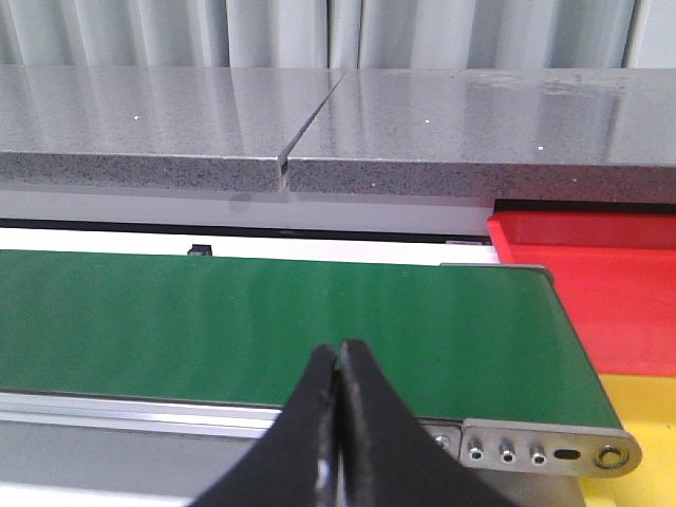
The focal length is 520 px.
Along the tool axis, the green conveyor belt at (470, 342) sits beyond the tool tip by 6.5 inches.
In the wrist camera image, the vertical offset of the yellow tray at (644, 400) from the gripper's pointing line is 5.5 inches down.
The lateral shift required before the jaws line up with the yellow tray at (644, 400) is 7.5 inches right.
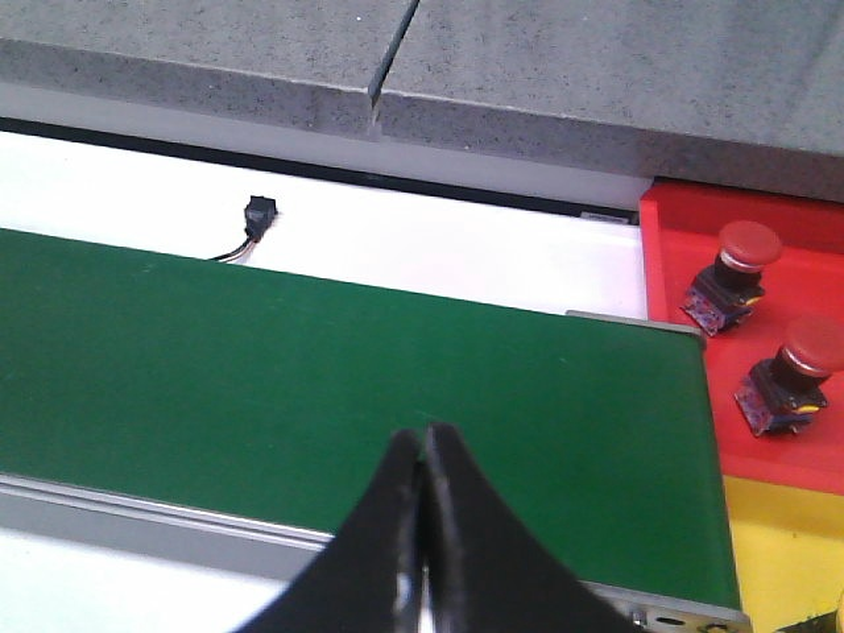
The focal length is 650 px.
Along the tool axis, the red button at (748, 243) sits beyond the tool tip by 11.7 inches.
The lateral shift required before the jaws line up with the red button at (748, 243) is 7.9 inches right.
